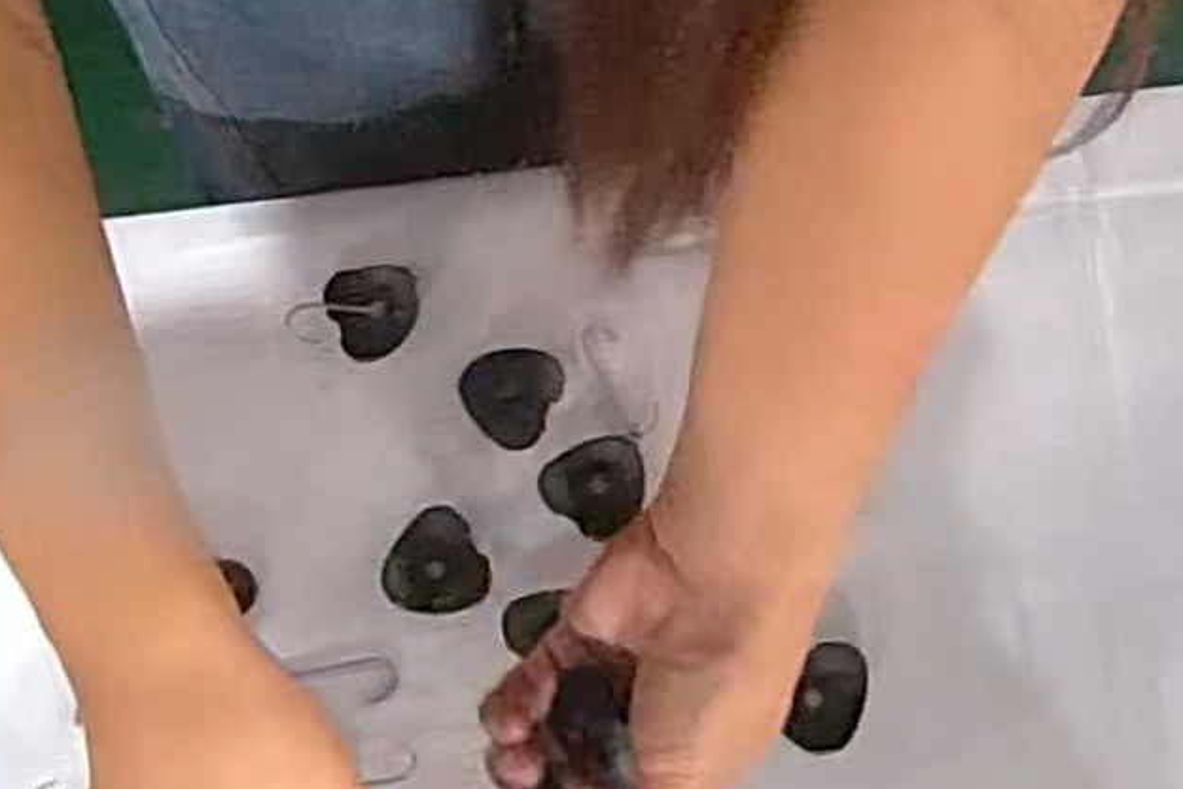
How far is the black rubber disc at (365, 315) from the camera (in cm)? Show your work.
Opposite edges: (321, 301), (420, 301)
True span ≈ 3.5 cm
Apparent span = 420 − 321 = 99 px
Focal length ≈ 1400 px
Distance from the camera = focal length × true span ÷ apparent span = 1400 × 3.5 ÷ 99 = 49.5 cm
